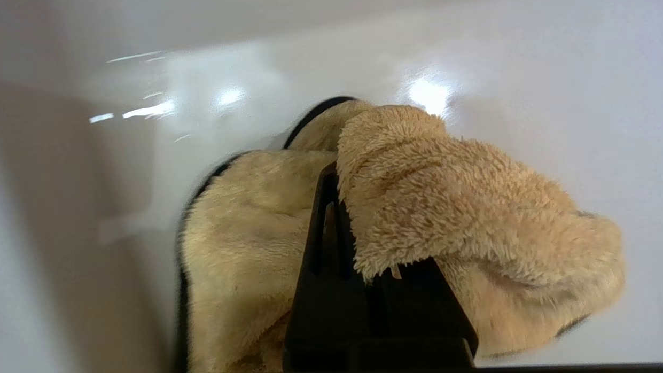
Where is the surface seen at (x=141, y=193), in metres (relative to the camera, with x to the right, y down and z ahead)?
(-0.085, 0.003, 0.153)

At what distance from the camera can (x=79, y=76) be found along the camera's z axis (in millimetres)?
140

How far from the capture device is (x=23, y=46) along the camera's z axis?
12.7 centimetres

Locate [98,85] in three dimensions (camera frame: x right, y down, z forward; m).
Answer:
(-0.099, -0.043, 0.144)

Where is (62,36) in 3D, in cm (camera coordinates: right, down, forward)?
(-10.7, -6.0, 13.5)

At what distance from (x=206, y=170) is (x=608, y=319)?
9.27 inches

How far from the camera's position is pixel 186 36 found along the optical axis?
146mm

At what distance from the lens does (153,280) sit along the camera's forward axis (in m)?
0.16

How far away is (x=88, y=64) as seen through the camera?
14.1cm

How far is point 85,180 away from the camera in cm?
14.3

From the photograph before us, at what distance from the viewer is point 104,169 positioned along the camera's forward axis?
14.8 centimetres

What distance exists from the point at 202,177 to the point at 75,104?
0.06 metres

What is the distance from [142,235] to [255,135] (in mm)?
69

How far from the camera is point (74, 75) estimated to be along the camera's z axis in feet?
0.46

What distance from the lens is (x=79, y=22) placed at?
13.7 cm

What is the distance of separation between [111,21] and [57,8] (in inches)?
0.72

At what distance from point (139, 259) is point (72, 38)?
97 millimetres
